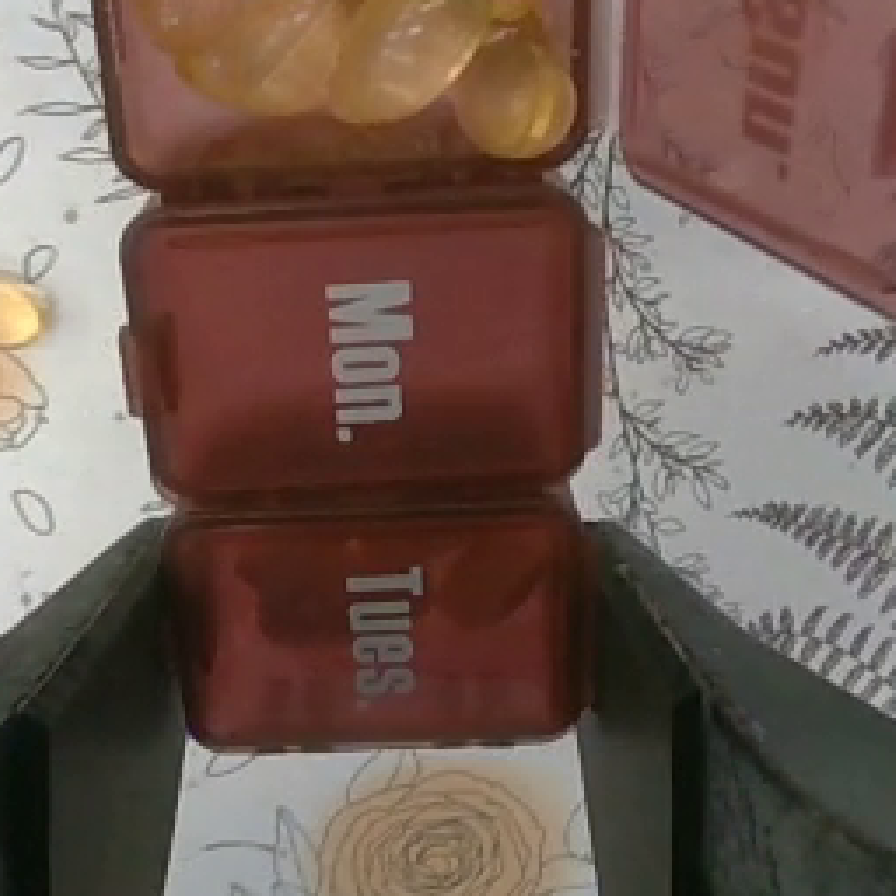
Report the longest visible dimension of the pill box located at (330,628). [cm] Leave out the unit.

3.8

